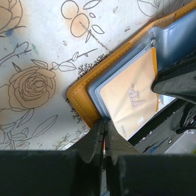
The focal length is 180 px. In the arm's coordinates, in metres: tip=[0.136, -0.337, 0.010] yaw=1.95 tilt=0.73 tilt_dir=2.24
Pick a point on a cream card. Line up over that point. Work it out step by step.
Cream card: pixel (132, 96)
Where the gripper would land: (100, 119)
Gap right in the picture ≈ 0.023 m
Gap up in the picture ≈ 0.021 m
Picture right, in the arm's axes = (cos(yaw), sin(yaw)) = (cos(1.95), sin(1.95)) = (-0.370, 0.929)
Picture up, in the arm's axes = (-sin(yaw), cos(yaw)) = (-0.929, -0.370)
Move = gap right × picture right + gap up × picture up = 0.023 × (-0.370, 0.929) + 0.021 × (-0.929, -0.370) = (-0.028, 0.014) m
Target = tip + move = (0.136, -0.337) + (-0.028, 0.014) = (0.108, -0.323) m
Length of the move = √((-0.028)² + 0.014²) = 0.031 m
Lined up before the move (within 0.02 m)? 0.031 ≥ 0.02, so no
